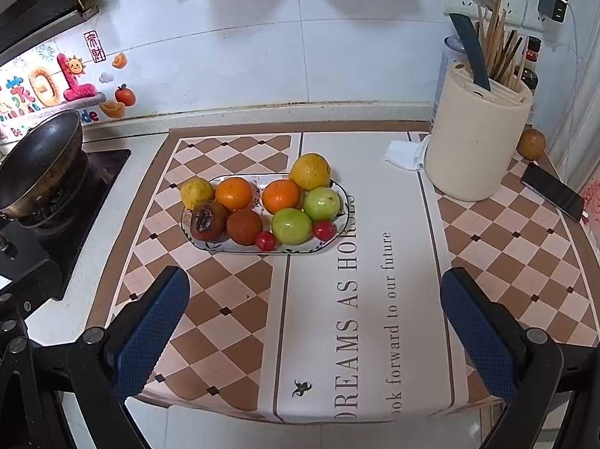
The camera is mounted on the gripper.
**Question:** If a card slides sideways across the lens and the brown fruit at (244, 224) is still visible after the phone at (535, 178) is hidden, which side did the card come from, right or left?
**Answer:** right

**Question:** If the brown fruit at (244, 224) and the phone at (535, 178) traded places, would the phone at (535, 178) then be on the right or left of the brown fruit at (244, 224) in the photo?
**Answer:** left

